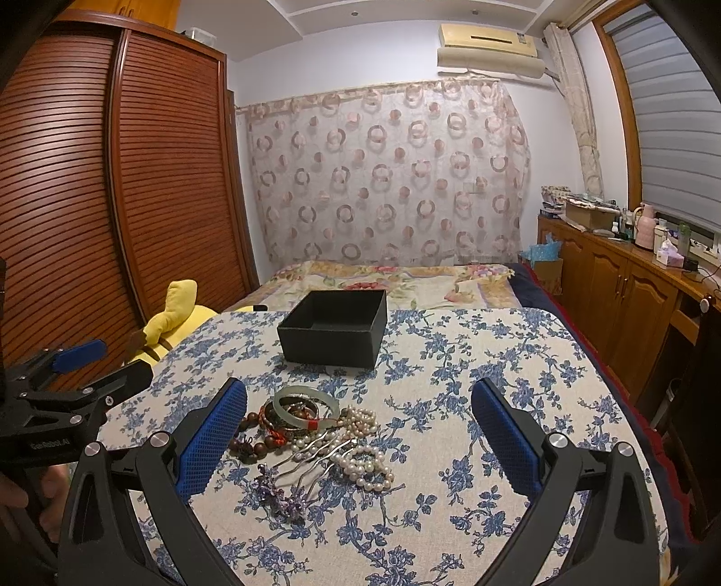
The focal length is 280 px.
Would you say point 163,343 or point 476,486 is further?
point 163,343

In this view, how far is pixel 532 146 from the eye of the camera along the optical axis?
164.5cm

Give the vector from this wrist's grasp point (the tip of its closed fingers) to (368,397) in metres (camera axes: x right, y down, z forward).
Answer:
(0.010, 0.070, 0.175)

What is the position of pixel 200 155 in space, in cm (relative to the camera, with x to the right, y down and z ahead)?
(-74.0, -69.1, 100.5)

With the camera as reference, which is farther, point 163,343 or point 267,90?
point 267,90

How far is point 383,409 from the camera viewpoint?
28.4cm

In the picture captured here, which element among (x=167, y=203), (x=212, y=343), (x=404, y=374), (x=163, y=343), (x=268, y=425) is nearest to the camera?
(x=268, y=425)

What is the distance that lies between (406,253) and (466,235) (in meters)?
0.521

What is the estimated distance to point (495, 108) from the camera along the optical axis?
157.3 cm

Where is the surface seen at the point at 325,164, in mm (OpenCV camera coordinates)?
(-273, -1121, 2023)

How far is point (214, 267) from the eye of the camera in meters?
1.192

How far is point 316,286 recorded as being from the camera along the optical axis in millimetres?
1403

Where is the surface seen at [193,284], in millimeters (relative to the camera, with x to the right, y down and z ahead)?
(-496, -58, 727)

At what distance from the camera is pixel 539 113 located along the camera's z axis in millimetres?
1495

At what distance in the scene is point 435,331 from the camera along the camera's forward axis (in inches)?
16.34

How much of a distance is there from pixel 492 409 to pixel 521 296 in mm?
1217

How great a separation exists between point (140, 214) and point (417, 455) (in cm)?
107.9

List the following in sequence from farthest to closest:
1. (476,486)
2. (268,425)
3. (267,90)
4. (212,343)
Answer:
1. (267,90)
2. (212,343)
3. (268,425)
4. (476,486)

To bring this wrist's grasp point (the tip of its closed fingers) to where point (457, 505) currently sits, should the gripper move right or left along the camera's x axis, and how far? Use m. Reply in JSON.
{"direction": "right", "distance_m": 0.077}

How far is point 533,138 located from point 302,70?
199.9 centimetres

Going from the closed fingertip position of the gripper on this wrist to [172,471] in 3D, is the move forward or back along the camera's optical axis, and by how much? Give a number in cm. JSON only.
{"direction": "back", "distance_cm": 7.6}

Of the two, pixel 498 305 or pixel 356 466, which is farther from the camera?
pixel 498 305

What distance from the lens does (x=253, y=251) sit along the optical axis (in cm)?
232.2

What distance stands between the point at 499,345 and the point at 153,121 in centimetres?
130.5

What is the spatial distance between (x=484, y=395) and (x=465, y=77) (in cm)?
243.0

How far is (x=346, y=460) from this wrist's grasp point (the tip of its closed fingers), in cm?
13.5

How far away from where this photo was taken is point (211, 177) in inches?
43.89
